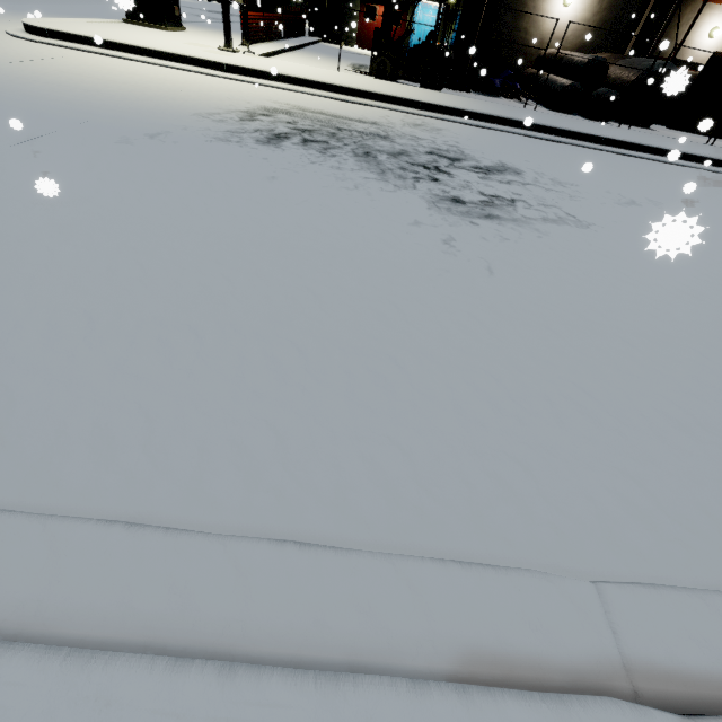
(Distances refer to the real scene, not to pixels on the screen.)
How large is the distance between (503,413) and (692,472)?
3.54 ft

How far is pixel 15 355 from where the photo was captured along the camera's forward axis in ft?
6.34

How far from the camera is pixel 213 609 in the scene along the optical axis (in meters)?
1.21

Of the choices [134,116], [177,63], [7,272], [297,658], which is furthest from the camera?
[177,63]

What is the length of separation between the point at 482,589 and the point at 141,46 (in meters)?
12.8

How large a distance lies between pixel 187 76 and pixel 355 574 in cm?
1103

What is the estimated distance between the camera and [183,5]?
32094mm

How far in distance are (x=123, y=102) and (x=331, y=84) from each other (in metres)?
5.30

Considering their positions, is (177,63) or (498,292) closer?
(498,292)

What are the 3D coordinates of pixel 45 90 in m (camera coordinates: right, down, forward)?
(-5.00, -4.29, 5.73)

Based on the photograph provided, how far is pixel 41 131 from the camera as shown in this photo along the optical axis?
14.4 ft

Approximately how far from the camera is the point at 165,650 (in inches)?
43.8

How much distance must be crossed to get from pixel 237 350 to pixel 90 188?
273 centimetres

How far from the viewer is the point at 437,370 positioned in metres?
2.33

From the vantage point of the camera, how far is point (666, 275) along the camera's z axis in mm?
4066

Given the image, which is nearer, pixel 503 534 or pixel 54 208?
pixel 503 534

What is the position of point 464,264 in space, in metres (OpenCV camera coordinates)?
(0.99, -0.93, 3.48)

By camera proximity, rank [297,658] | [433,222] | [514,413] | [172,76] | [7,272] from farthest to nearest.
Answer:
1. [172,76]
2. [433,222]
3. [7,272]
4. [514,413]
5. [297,658]

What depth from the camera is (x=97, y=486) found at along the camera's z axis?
4.94 feet

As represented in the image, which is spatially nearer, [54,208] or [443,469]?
[443,469]

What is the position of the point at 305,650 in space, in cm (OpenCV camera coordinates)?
(-18, 93, 116)

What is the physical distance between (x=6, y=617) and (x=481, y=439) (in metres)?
1.99

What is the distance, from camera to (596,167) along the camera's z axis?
7848 mm
